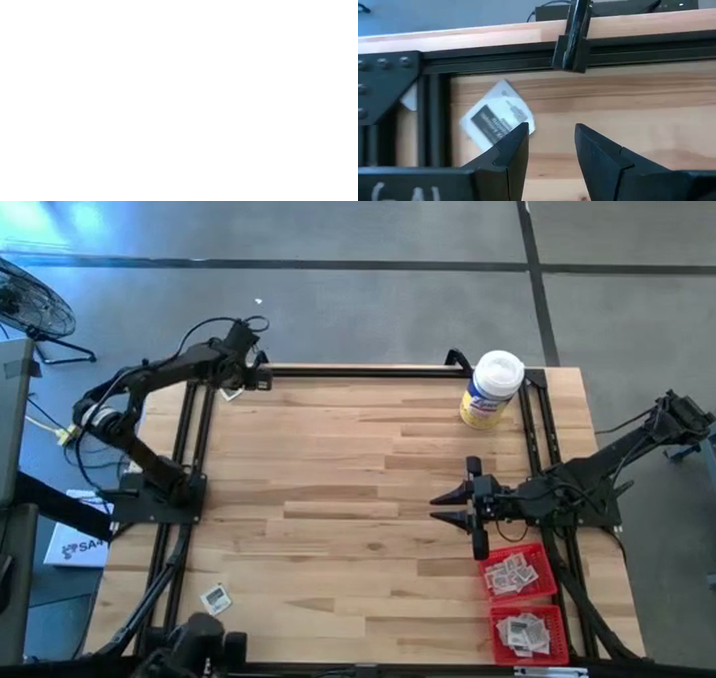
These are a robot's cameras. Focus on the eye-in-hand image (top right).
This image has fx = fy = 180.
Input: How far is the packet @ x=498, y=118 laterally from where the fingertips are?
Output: 0.044 m left
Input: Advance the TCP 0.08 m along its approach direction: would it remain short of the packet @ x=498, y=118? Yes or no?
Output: no
